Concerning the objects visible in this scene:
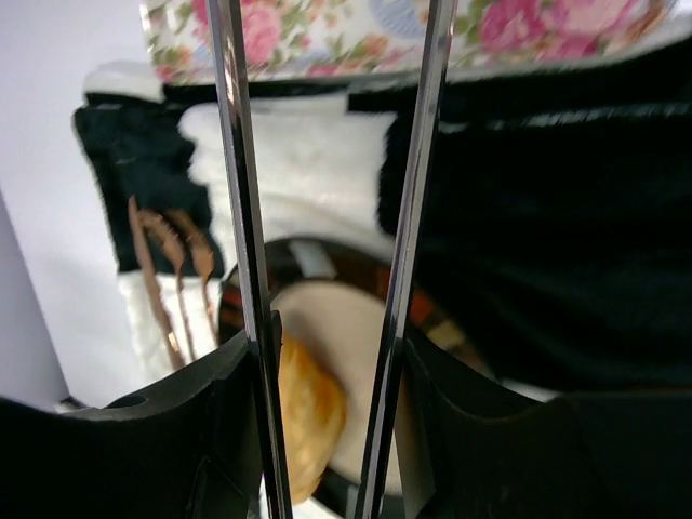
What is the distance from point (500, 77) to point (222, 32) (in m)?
0.13

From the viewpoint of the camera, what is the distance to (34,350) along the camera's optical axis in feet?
2.19

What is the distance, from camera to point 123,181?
0.36 metres

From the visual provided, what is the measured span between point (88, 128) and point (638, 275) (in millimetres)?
380

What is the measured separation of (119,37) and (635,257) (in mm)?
367

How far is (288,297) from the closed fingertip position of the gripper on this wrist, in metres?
0.14

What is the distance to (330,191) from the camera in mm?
227

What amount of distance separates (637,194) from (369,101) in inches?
4.92

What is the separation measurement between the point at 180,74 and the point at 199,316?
7.48 inches

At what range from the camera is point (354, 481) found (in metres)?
0.31

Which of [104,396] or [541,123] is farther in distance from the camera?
[104,396]

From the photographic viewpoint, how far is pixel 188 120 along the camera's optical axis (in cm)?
27.6

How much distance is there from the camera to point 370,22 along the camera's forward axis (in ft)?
0.69

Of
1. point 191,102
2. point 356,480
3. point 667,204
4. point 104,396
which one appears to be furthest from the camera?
point 104,396

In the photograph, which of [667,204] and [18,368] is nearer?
[667,204]

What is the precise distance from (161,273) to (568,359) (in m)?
0.32

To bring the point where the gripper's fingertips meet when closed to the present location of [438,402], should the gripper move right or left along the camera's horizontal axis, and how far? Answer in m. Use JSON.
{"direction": "right", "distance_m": 0.020}

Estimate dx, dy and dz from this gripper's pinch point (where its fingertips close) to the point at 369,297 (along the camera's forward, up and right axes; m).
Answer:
(0.092, -0.001, 0.017)

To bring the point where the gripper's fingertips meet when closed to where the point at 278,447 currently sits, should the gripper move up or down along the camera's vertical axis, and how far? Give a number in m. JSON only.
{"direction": "down", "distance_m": 0.033}

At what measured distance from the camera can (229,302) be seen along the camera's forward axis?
0.991ft

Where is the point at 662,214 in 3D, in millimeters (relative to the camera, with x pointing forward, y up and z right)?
(155, 18, 115)

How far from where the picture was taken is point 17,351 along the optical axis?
0.65m

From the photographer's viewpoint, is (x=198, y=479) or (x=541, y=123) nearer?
(x=198, y=479)

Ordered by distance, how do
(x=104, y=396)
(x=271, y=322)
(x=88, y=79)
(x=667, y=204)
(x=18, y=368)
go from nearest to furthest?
(x=271, y=322), (x=667, y=204), (x=88, y=79), (x=104, y=396), (x=18, y=368)

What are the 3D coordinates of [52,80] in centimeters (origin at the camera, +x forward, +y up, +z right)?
(39.5, 17.1, -27.7)

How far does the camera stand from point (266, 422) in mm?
108

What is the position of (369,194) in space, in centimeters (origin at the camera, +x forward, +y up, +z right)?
(21.3, 3.4, 1.0)
